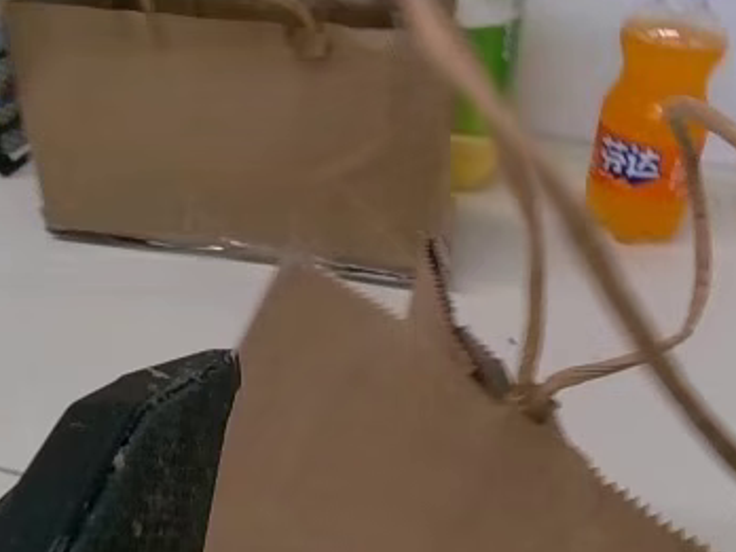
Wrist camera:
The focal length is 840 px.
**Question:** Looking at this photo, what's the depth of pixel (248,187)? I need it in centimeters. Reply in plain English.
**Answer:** Depth: 41.9 centimeters.

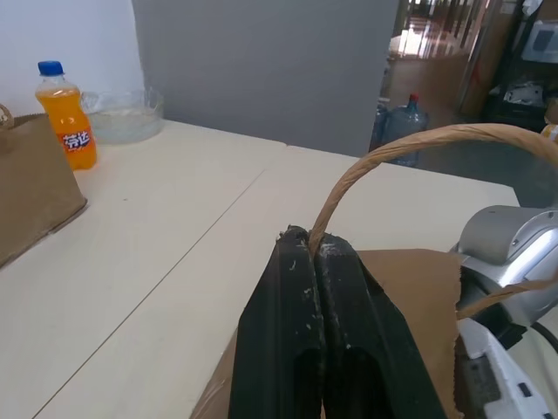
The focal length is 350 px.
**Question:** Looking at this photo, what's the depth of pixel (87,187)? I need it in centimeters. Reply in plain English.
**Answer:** Depth: 50.7 centimeters.

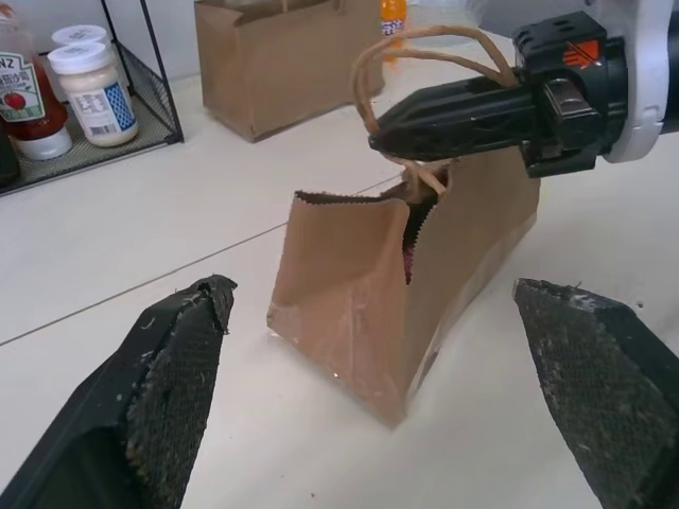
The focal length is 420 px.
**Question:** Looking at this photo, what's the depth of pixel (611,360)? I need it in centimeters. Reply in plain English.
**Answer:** Depth: 6.8 centimeters.

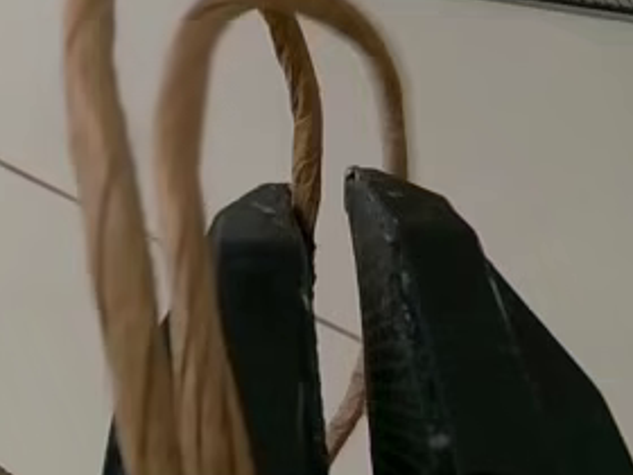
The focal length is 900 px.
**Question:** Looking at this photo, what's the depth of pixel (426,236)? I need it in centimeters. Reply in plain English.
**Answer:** Depth: 8.0 centimeters.

